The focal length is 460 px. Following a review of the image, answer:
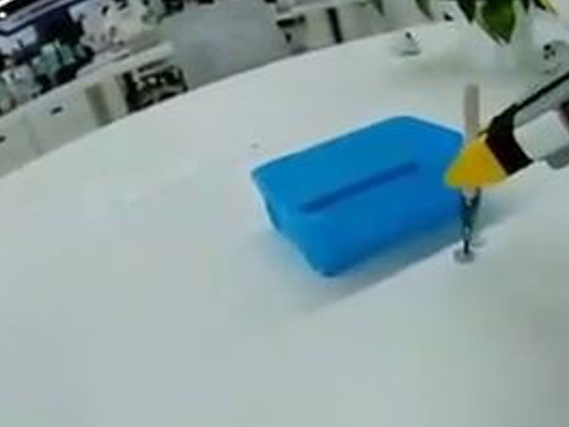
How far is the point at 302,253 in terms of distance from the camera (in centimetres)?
32.9

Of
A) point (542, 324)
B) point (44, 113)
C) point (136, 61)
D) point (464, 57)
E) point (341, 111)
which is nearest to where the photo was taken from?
point (542, 324)

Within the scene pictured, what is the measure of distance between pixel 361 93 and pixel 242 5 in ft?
4.032

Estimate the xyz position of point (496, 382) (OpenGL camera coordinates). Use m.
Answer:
(0.113, -0.087, -0.210)

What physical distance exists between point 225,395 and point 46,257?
347 mm

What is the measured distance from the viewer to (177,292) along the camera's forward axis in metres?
0.357

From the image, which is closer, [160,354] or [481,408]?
[481,408]

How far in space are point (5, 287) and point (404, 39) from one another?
2.816 feet

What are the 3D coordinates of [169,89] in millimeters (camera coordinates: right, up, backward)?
(-1013, 1109, -3838)

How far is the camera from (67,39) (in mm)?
4434

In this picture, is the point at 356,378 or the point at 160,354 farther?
the point at 160,354

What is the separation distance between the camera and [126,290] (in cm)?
37.9

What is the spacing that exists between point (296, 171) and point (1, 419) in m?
0.323

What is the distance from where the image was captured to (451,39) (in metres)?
0.972

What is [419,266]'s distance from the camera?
0.309 metres

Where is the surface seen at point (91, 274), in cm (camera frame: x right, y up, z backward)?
(-19.1, -5.8, -41.9)

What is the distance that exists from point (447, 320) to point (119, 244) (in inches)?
13.46

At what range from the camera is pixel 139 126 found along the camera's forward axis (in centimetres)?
92.2

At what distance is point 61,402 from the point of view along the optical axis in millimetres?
275

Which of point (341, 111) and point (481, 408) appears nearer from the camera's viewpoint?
point (481, 408)

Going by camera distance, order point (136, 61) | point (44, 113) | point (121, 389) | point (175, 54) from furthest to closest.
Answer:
point (136, 61), point (44, 113), point (175, 54), point (121, 389)

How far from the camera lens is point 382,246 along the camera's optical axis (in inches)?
13.04

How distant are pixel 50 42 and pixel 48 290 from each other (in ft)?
16.639
